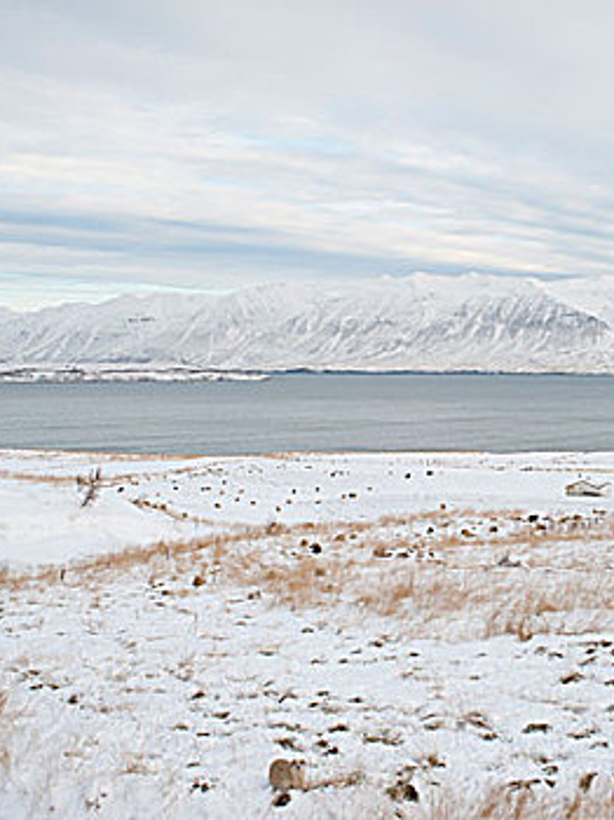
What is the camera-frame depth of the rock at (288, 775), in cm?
574.2
